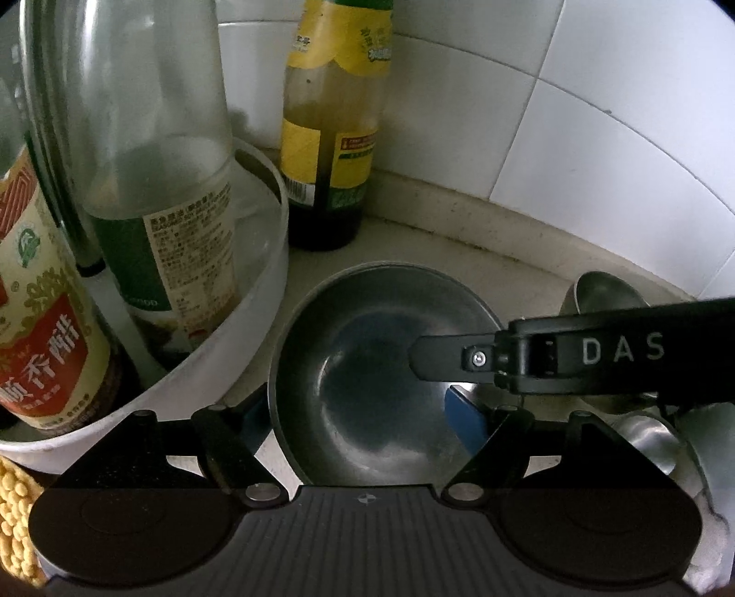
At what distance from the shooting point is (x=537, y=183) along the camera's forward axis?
25.7 centimetres

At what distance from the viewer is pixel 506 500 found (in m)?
0.054

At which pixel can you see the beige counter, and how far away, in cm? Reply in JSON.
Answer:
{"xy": [460, 239], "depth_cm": 30.0}

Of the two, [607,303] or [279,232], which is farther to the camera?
[607,303]

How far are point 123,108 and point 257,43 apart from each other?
220 mm

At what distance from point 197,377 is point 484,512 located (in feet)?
0.397

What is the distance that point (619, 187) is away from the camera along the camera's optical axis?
231 mm

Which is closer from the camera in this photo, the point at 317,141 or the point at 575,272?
the point at 317,141

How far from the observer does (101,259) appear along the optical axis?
18.4 cm

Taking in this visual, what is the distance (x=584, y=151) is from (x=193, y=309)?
301 millimetres

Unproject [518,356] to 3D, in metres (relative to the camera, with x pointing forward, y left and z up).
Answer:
(0.084, -0.041, -0.013)

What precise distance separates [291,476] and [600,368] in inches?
5.47

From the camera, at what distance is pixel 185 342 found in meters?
0.134

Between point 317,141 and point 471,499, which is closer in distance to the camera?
point 471,499

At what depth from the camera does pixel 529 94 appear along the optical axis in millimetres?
204

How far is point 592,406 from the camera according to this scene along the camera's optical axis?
0.195 meters

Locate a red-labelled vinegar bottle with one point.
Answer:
(42, 322)

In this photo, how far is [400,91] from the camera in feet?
0.747

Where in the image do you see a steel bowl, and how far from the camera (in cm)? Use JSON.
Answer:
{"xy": [368, 368], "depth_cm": 13.9}

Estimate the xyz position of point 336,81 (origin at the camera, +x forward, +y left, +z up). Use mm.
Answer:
(160, 16, 126)
